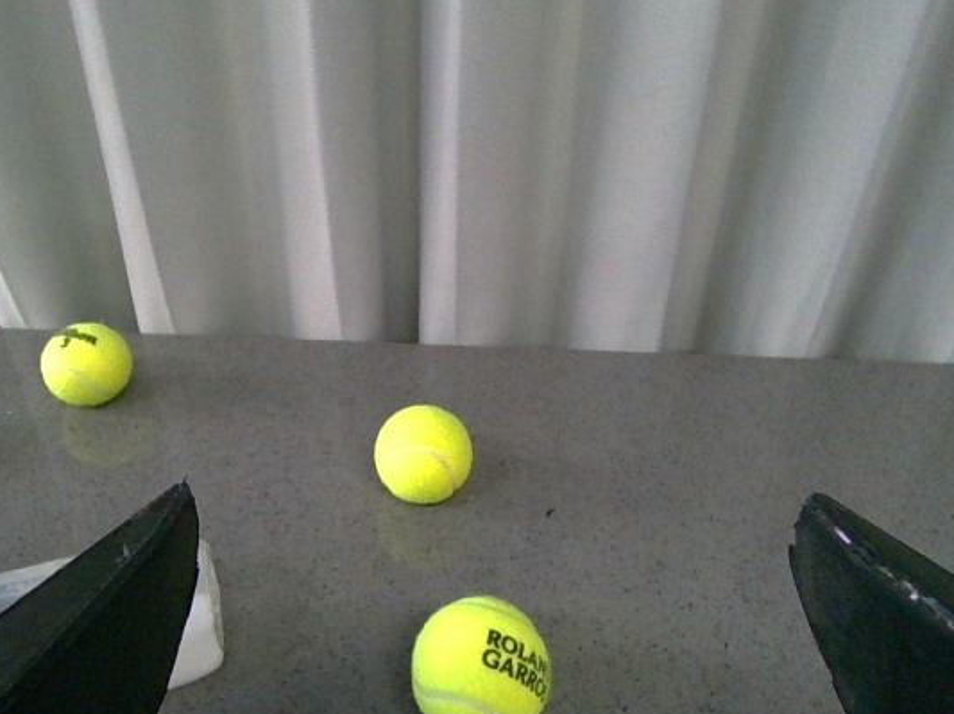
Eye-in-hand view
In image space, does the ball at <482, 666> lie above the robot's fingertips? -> No.
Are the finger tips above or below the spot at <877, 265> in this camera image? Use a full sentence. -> The finger tips appear below the spot at <877, 265> in the camera image.
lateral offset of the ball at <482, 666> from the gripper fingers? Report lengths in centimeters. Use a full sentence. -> The arm's lateral step to align the jaws with the ball at <482, 666> is 1.8cm to the right.
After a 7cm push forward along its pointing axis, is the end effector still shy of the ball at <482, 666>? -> Yes.
